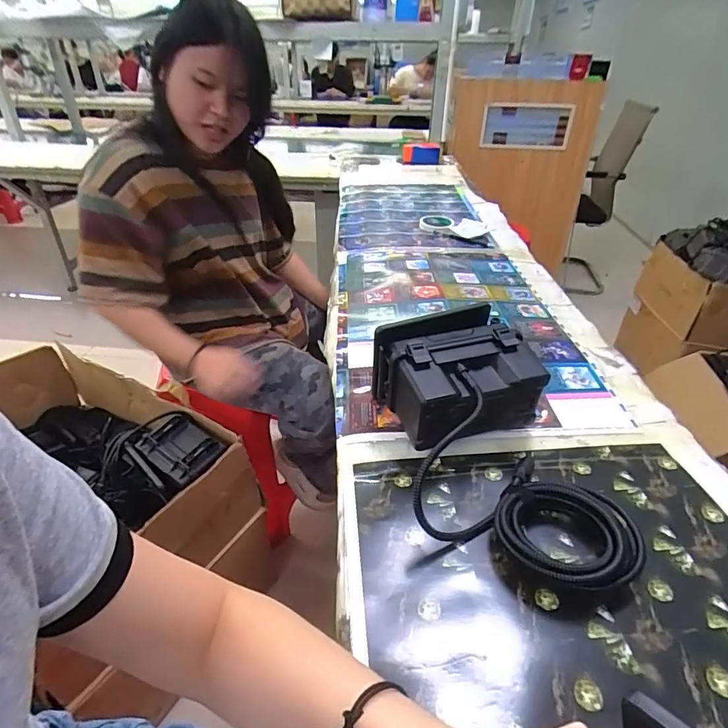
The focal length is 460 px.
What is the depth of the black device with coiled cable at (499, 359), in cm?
49.0
